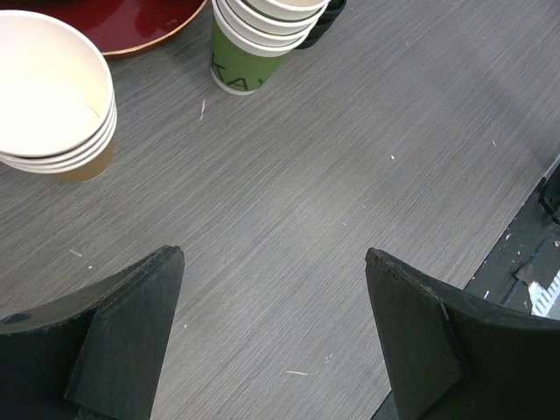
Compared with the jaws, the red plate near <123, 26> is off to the left.
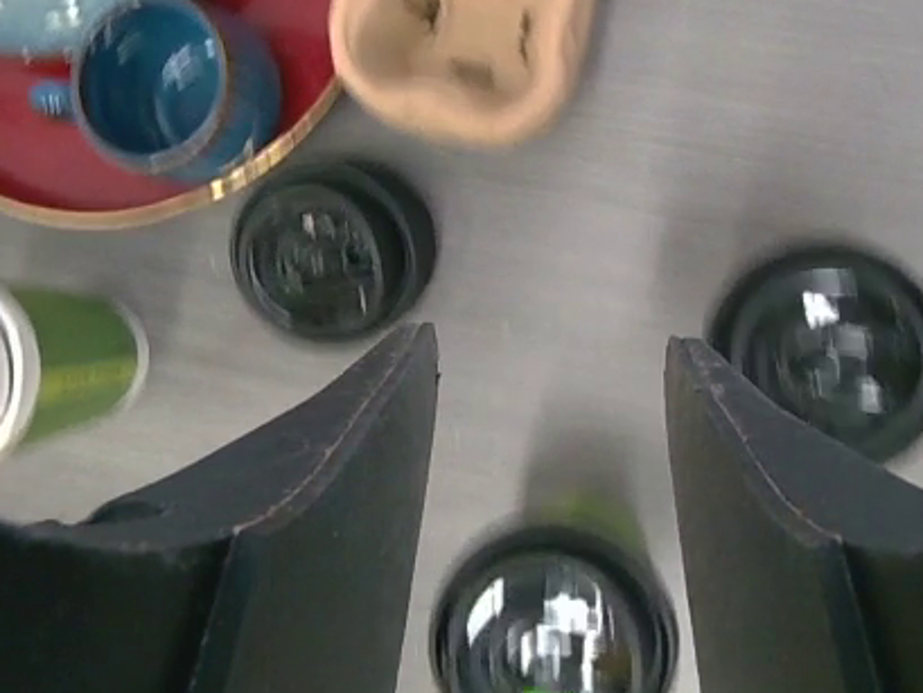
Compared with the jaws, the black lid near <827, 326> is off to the right.
